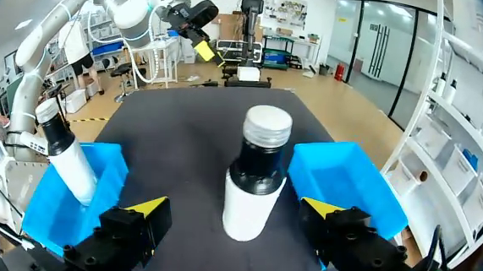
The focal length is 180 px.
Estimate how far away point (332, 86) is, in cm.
331.7
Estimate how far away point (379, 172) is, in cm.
28.4
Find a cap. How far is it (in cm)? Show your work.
Pixel: (266, 124)
Edges: (244, 121), (290, 132)
Apparent size = √((290 - 244)² + (132 - 121)²) = 47 px
True size ≈ 3.9 cm
Depth = focal length · true size / apparent size = 180 · 3.9 / 47 = 14.9 cm
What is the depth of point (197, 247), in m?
0.224
